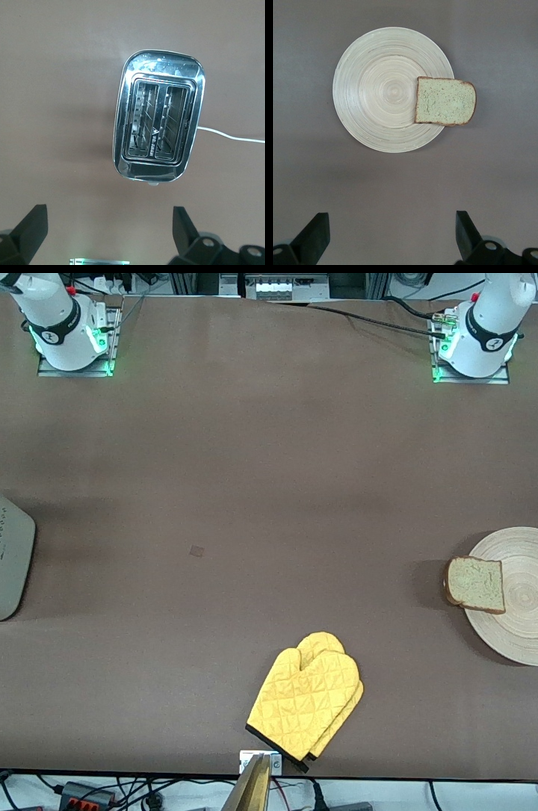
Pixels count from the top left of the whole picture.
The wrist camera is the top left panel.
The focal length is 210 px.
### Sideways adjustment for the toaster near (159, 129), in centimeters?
7.6 right

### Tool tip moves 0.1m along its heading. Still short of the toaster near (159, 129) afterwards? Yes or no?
yes

